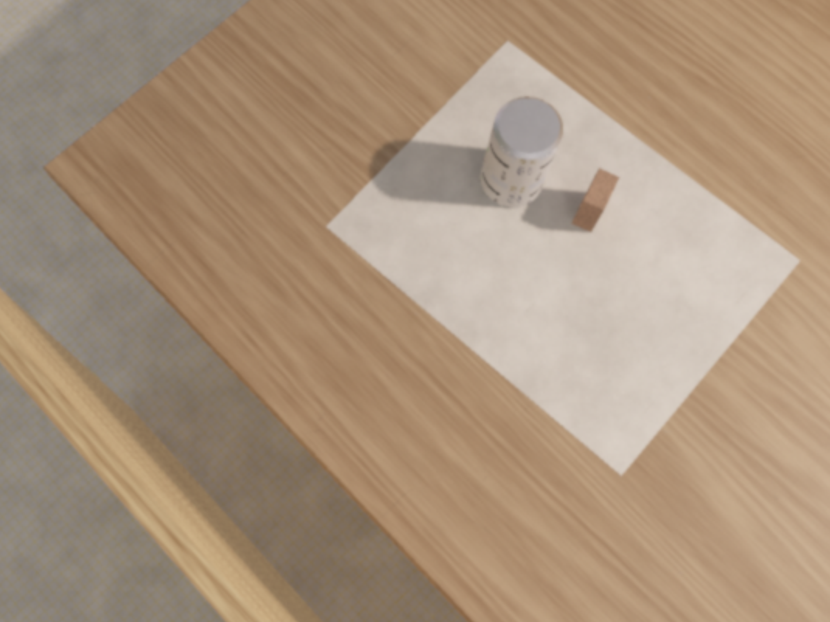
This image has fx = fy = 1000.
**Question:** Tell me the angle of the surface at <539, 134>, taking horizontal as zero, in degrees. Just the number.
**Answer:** 0

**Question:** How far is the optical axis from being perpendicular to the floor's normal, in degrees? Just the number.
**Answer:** 72

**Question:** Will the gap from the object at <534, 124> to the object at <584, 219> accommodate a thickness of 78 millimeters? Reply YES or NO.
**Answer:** NO

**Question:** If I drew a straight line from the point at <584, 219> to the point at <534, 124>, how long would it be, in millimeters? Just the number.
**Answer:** 131

